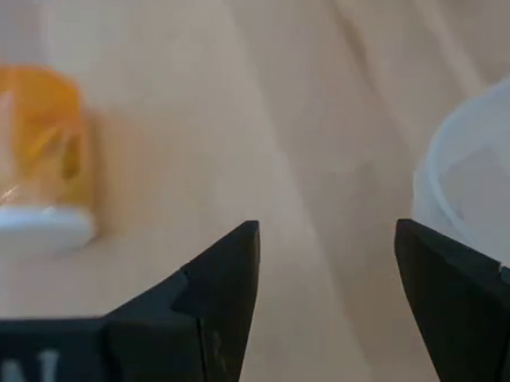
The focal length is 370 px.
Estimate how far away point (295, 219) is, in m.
0.16
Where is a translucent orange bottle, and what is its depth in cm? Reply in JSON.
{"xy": [26, 174], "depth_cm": 13.5}
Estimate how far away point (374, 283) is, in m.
0.15
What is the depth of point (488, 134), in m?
0.16
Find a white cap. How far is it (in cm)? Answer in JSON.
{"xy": [18, 231], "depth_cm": 13.8}
